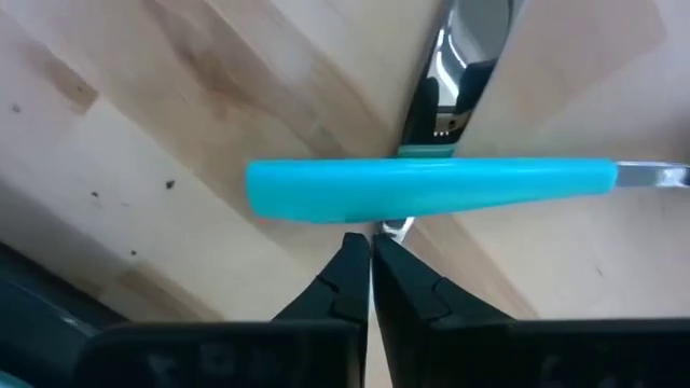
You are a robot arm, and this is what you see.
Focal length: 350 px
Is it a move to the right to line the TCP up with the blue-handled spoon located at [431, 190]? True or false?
true
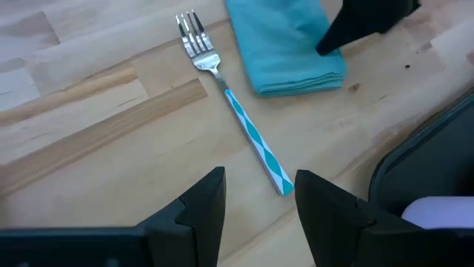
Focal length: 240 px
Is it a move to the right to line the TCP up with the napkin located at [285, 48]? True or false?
true
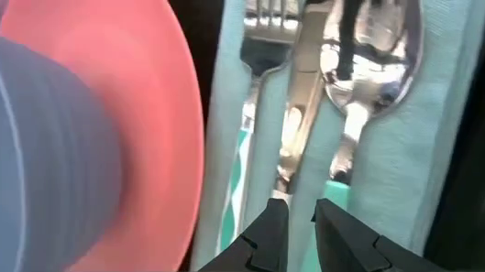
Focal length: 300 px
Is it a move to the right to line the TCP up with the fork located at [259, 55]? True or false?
false
